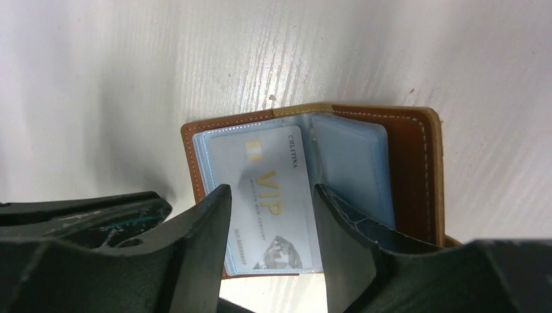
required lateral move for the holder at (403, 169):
right
